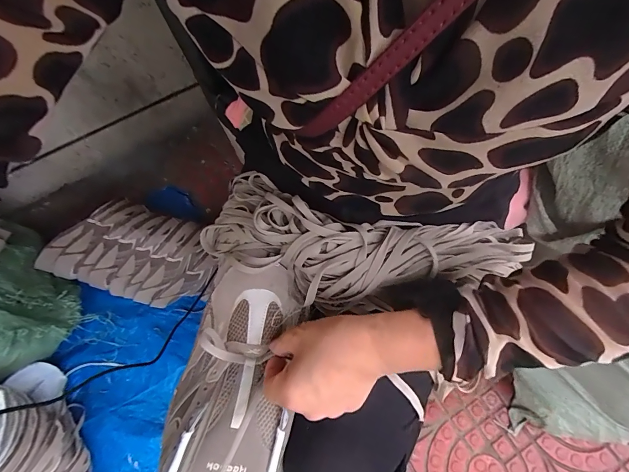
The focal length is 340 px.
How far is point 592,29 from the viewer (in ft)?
0.427

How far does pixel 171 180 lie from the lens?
1007 mm

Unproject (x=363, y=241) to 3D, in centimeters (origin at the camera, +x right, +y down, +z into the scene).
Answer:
(4.5, 0.5, 30.7)

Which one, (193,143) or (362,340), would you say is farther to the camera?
(193,143)

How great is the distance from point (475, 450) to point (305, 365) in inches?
27.07

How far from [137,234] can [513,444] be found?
37.00 inches

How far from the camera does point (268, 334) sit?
33.6cm

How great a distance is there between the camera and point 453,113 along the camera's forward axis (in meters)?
0.170

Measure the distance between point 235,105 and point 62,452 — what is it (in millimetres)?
746

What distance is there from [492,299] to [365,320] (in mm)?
90

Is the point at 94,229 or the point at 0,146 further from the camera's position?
the point at 94,229

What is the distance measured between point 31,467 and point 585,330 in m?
0.887

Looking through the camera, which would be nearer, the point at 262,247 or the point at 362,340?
the point at 362,340

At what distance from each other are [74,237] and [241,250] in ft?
2.081

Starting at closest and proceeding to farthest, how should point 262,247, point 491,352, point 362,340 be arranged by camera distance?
point 491,352 < point 362,340 < point 262,247

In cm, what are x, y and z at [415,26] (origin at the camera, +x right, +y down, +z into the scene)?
(4.5, -9.3, 15.1)

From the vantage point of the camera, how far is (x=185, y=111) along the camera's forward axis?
3.183 ft

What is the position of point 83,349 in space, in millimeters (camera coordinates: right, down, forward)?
(-568, 278, 833)

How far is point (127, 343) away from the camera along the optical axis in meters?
0.833

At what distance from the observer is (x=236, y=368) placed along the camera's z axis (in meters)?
0.327

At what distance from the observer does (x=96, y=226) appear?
78.5 centimetres

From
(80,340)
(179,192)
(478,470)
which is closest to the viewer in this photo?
(478,470)

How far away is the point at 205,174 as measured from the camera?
3.172 feet
